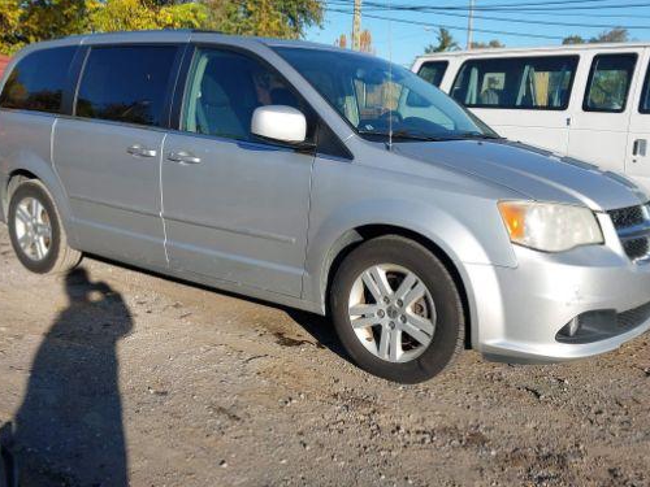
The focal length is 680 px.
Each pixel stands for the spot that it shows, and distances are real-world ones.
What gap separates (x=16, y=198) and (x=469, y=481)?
4282 millimetres

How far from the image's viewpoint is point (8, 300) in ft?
15.6

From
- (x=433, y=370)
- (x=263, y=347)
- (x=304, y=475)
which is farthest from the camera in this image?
(x=263, y=347)

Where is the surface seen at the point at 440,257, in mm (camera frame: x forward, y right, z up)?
(3377, 570, -71)

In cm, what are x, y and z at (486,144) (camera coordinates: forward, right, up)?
(404, 96, 59)

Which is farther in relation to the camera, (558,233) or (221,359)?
(221,359)

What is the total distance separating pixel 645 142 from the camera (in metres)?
7.03

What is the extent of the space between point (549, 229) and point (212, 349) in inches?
78.4

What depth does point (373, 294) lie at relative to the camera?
3573mm

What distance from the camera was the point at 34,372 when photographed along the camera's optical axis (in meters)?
3.61

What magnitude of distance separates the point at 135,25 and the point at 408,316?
1418 cm

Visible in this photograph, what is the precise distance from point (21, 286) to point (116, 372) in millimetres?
1895

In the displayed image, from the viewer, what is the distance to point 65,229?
509cm

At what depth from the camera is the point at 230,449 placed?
9.56ft

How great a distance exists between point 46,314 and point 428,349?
2.57 metres

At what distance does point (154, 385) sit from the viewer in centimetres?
350

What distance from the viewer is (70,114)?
4.96 m

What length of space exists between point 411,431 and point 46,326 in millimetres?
2451

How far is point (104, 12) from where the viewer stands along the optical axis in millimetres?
15482

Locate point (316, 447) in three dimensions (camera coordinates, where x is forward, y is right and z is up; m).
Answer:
(2.95, -0.04, -0.88)

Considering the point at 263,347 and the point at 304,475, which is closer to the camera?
the point at 304,475

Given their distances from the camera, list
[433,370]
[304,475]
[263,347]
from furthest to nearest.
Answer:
[263,347] > [433,370] > [304,475]

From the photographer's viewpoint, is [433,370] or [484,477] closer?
[484,477]
